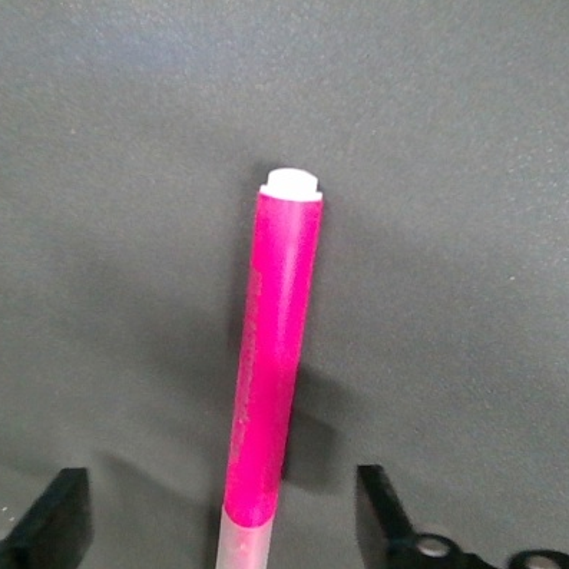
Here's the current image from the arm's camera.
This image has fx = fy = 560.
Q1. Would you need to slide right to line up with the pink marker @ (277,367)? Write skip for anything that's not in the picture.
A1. yes

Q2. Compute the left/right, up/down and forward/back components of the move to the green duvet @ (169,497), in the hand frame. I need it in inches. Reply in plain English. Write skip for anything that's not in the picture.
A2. skip

